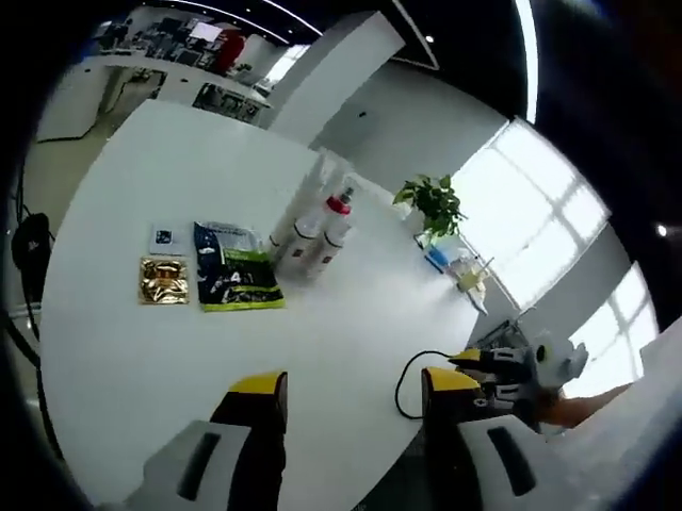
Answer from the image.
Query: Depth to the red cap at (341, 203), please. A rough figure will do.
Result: ~31 cm.
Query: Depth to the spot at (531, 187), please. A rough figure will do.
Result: ~179 cm.
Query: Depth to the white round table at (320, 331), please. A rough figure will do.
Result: ~30 cm.
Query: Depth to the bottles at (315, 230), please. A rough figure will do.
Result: ~29 cm.
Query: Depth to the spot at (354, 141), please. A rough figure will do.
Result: ~287 cm.
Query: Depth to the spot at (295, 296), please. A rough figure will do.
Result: ~32 cm.
